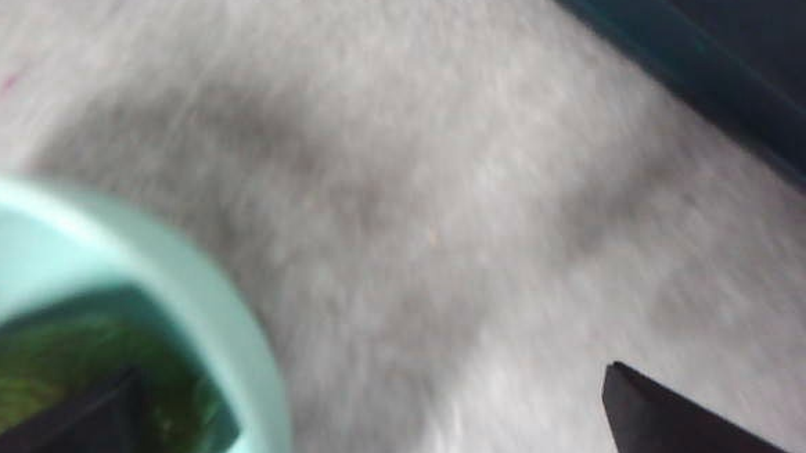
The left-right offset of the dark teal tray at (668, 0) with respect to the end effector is 5.8 centimetres right.
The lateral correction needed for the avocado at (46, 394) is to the left.
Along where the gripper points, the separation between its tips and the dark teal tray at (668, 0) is 3.1 centimetres.
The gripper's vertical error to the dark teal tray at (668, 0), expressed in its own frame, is 7.0 centimetres up.
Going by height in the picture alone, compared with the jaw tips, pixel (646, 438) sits lower.
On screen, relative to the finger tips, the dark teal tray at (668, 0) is higher.
